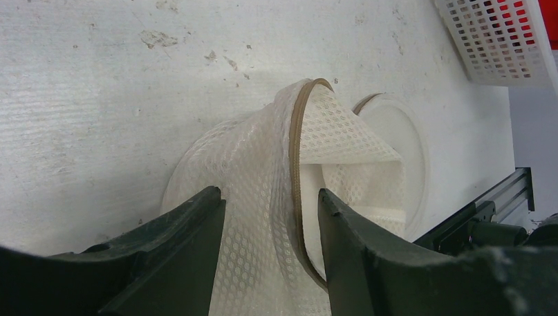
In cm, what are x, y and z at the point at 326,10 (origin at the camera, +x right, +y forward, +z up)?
(4.3, 27.3, 13.5)

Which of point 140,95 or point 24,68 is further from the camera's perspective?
point 140,95

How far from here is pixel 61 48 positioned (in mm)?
154

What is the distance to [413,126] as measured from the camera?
0.358m

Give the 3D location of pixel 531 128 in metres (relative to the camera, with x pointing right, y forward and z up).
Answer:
(0.509, 0.595, 0.058)

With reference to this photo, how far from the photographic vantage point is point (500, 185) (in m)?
0.532

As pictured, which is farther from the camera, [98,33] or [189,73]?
[189,73]

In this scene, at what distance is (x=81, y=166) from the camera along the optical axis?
0.520 ft

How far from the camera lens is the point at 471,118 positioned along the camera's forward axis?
459 millimetres

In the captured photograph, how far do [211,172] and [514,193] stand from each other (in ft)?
2.125

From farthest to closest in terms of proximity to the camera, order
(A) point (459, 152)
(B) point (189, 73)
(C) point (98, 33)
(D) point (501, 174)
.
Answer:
(D) point (501, 174), (A) point (459, 152), (B) point (189, 73), (C) point (98, 33)

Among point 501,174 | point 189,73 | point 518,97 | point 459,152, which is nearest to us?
point 189,73

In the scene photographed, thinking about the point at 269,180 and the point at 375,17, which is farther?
the point at 375,17

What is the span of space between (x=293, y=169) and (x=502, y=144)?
0.577 m

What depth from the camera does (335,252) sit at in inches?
3.80

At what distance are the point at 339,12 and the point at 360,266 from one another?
27.4 cm

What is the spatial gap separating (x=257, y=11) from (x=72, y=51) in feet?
0.425

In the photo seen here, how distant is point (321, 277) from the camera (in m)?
0.134

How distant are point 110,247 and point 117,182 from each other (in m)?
0.107

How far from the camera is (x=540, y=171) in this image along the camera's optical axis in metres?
0.601

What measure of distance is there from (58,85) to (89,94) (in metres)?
0.014

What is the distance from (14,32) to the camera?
143 mm

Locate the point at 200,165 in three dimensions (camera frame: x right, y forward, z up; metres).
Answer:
(-0.042, 0.162, -0.004)
